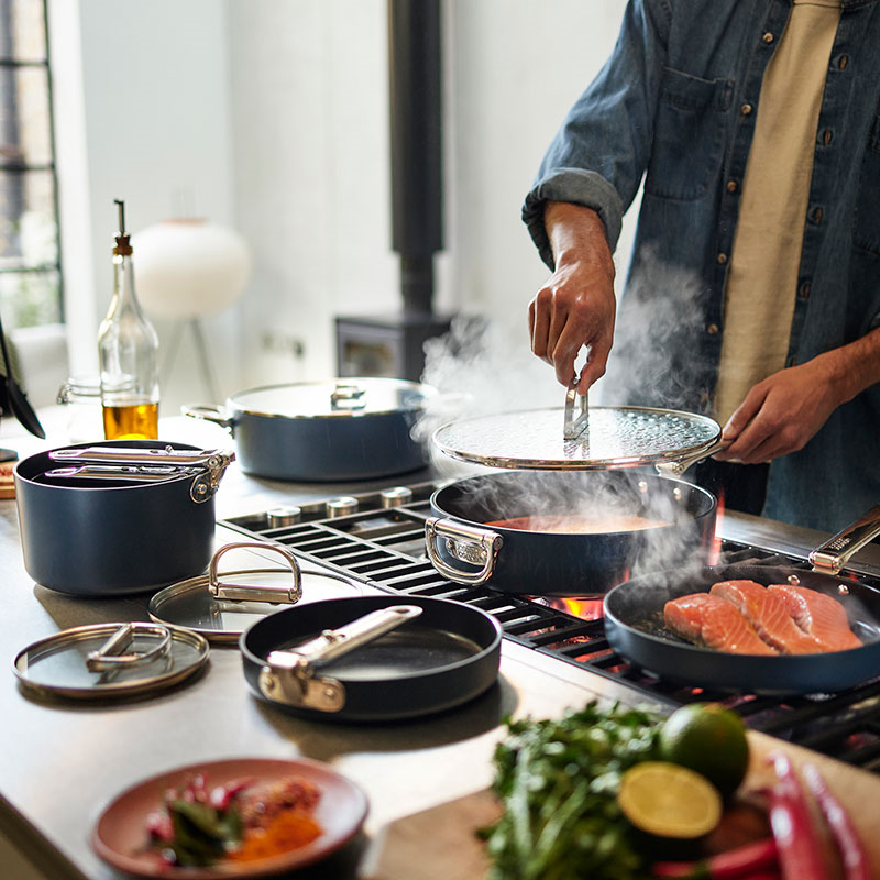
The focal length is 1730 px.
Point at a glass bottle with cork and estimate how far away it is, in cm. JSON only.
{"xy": [127, 353], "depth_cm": 216.7}
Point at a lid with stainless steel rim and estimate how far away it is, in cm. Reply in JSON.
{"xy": [581, 437], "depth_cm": 172.7}
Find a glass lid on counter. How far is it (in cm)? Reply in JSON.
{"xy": [243, 594], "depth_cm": 161.7}
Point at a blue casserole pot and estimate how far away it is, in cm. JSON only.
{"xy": [326, 429], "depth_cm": 206.1}
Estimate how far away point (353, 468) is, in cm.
207.5
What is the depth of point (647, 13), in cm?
207.5
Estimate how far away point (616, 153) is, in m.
2.055
